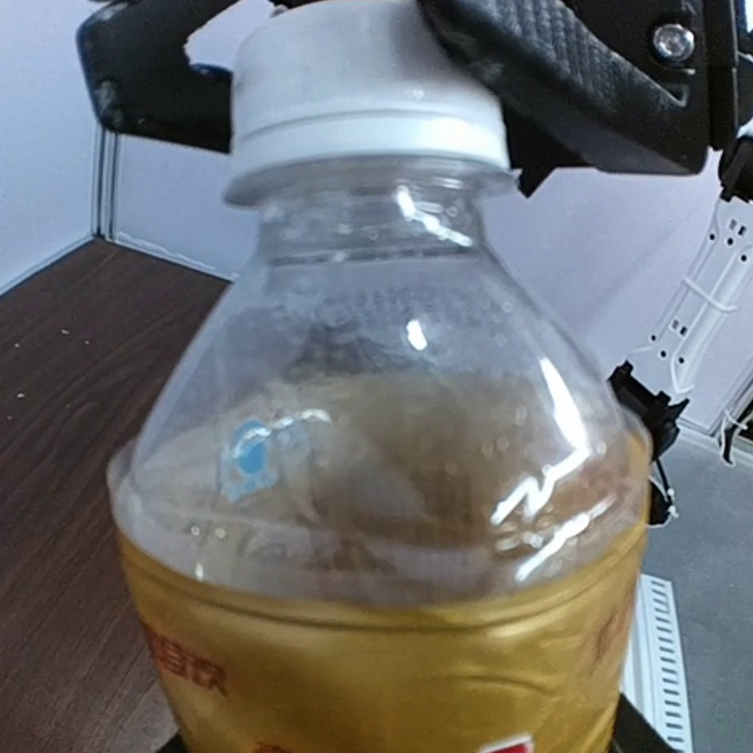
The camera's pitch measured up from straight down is 55 degrees.
